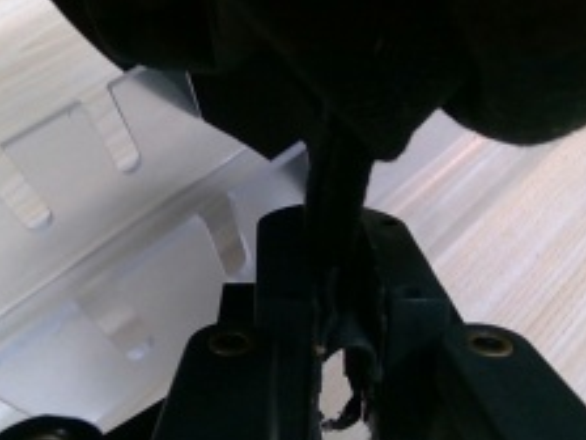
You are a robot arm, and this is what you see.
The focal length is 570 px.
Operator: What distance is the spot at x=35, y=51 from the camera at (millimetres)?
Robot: 318
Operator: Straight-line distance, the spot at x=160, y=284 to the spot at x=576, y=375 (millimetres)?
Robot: 146
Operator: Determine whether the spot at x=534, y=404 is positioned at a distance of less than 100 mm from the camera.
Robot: yep
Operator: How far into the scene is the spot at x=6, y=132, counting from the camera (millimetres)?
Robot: 278
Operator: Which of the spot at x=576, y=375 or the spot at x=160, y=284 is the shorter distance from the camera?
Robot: spot at x=160, y=284
